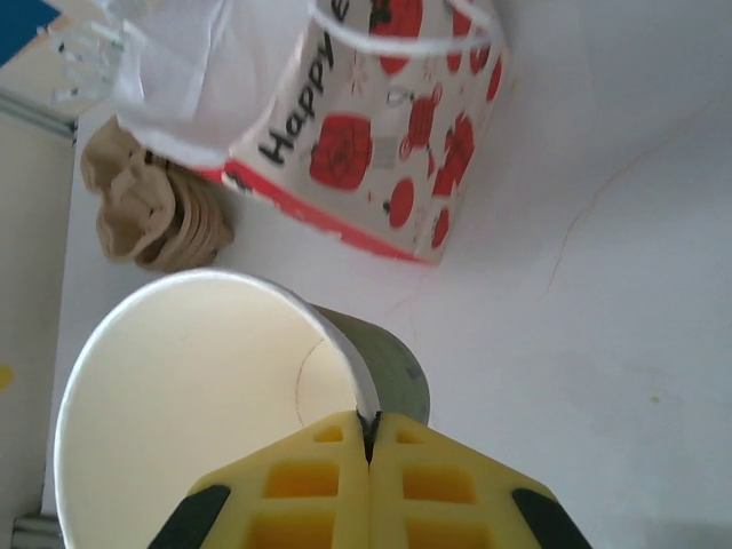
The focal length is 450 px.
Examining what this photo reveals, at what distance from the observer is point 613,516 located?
31.7 cm

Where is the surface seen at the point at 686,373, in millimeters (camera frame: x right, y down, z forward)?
(225, 69, 310)

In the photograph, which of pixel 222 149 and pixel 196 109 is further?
pixel 196 109

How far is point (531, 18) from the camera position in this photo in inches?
16.30

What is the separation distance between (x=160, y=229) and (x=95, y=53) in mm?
172

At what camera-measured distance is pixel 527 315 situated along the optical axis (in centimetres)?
37.2

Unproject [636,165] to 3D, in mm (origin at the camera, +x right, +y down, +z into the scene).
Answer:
(213, -85, 348)

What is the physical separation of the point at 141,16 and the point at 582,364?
0.382m

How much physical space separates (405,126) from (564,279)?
18.0 centimetres

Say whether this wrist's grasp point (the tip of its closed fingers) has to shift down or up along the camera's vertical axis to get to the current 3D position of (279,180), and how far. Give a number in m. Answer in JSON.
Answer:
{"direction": "up", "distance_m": 0.081}

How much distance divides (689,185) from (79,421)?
39.3 centimetres

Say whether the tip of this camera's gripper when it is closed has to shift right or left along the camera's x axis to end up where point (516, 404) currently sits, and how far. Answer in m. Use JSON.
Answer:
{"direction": "right", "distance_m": 0.123}

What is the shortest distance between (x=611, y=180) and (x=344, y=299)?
0.265m

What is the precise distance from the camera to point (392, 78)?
27.1cm

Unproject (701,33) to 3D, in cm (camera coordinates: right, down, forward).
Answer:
(25.8, -18.4, 34.1)

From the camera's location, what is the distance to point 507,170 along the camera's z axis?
40.2 cm

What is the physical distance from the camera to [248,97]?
32.3 cm

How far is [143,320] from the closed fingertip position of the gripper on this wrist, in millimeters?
66

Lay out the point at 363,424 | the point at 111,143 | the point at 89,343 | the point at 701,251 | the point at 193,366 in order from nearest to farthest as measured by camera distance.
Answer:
1. the point at 363,424
2. the point at 89,343
3. the point at 193,366
4. the point at 701,251
5. the point at 111,143

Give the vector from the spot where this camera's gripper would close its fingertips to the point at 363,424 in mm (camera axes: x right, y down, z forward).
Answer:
(-1, -5, -10)

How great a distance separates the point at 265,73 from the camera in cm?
33.6

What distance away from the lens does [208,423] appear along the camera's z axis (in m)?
0.147

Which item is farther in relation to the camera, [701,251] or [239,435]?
[701,251]

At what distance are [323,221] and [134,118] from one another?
12.6 cm

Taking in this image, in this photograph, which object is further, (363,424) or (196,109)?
(196,109)

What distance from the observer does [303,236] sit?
1.682 ft

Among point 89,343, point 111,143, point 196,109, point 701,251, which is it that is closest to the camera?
point 89,343
